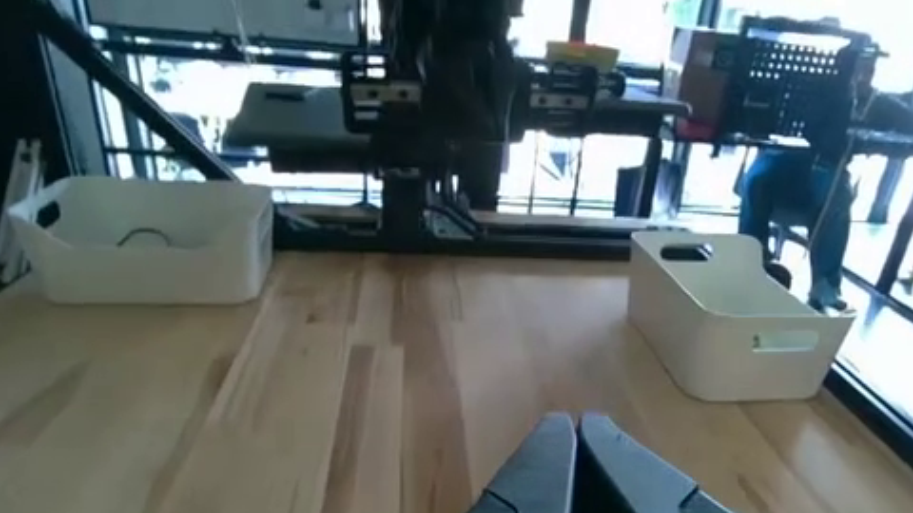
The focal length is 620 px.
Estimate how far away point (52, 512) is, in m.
0.331
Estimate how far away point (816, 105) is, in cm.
234.9
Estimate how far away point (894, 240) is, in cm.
312.1
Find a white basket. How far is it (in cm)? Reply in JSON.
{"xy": [744, 342], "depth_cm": 47.2}
